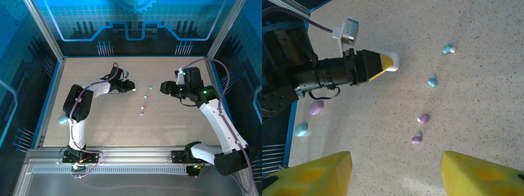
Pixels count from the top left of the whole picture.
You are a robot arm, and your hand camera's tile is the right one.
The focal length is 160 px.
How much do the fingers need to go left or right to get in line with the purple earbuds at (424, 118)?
64 millimetres to the right, more or less.
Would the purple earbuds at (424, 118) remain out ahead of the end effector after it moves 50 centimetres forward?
No
